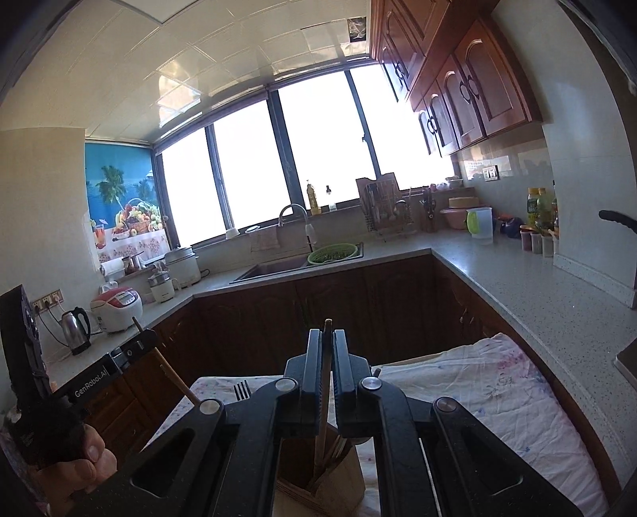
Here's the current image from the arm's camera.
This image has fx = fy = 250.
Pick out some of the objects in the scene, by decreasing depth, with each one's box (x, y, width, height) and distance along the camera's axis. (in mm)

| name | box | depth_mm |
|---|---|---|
| cooking oil bottle | [307, 180, 14, 36] | 1694 |
| white rice cooker | [164, 247, 37, 41] | 1645 |
| kitchen faucet | [278, 203, 40, 49] | 1600 |
| green plastic basket | [307, 243, 51, 22] | 1473 |

